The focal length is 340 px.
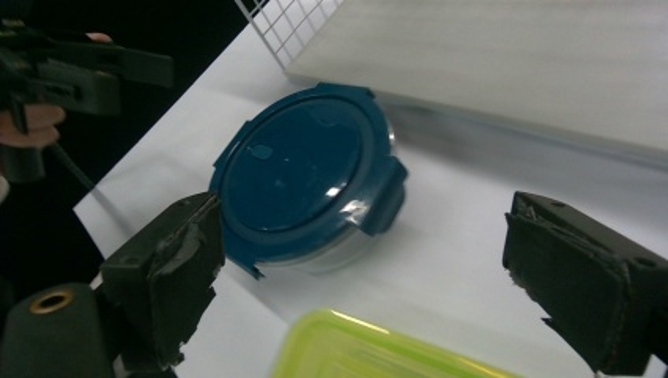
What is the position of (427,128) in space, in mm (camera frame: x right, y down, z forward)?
(81, -52, 295)

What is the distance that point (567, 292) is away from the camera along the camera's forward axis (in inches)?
2.77

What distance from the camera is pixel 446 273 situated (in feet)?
0.745

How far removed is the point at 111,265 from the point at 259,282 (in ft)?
0.771

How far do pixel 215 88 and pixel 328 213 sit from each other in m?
0.358

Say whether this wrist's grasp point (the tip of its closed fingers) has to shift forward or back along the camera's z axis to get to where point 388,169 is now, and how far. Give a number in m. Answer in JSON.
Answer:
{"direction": "forward", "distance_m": 0.093}

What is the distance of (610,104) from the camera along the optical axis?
0.224 metres

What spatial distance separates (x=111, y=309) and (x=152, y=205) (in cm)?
38.1

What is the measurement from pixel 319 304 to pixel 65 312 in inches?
8.26

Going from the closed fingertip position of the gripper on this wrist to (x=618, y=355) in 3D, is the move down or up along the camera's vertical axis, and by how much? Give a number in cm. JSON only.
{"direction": "down", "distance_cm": 2.3}

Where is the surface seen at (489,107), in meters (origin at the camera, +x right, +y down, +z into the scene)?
(0.120, -0.062, 0.263)

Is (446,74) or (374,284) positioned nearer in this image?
(374,284)

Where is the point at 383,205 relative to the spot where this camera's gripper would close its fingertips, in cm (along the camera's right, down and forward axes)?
(2.1, 0.3, 9.0)

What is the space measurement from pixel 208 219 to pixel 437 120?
253 millimetres

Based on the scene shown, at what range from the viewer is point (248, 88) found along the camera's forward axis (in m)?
0.451

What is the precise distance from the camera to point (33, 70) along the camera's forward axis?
0.641 ft

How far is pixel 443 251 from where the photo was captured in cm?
23.5

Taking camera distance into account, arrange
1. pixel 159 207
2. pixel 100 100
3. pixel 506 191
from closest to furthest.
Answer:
1. pixel 100 100
2. pixel 506 191
3. pixel 159 207

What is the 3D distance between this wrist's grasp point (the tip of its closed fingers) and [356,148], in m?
0.114

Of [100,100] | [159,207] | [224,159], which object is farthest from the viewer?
[159,207]

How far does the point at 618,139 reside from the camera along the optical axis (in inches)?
8.30

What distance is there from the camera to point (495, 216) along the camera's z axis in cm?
23.2

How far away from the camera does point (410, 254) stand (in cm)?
24.4

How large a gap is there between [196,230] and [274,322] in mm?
206

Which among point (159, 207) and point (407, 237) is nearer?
point (407, 237)

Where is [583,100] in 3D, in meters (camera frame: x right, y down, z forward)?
(0.172, -0.061, 0.233)

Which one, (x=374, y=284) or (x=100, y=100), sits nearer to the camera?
(x=100, y=100)
